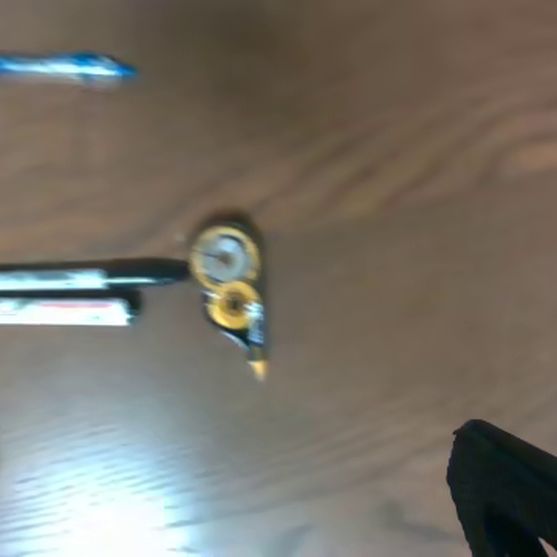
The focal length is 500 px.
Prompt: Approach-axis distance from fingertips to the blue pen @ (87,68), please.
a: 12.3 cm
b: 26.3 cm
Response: b: 26.3 cm

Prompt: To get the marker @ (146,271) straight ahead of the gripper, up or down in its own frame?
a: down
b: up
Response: a: down

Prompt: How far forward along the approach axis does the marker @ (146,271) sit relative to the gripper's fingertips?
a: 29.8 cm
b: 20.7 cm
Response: b: 20.7 cm

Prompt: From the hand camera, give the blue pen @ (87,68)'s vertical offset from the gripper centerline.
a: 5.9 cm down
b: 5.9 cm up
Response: b: 5.9 cm up

